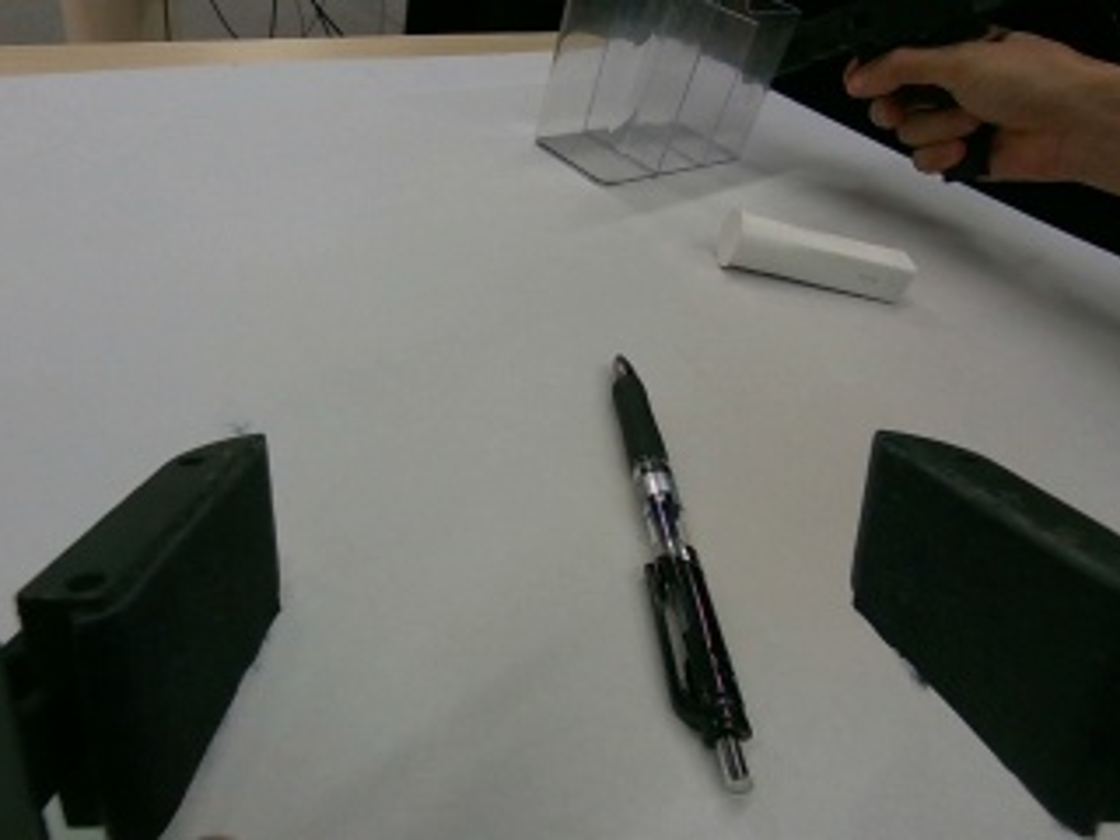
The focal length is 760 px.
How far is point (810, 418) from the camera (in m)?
0.282
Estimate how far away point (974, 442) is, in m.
0.293
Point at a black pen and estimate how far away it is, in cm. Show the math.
Location: (666, 540)
Opposite edges: (647, 585), (701, 568)
Size in the image = √((701 − 647)² + (585 − 568)²) = 57 px
Real size ≈ 1.5 cm
Depth = focal length × real size ÷ size in the image = 760 × 1.5 ÷ 57 = 20.0 cm
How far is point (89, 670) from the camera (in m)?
0.061
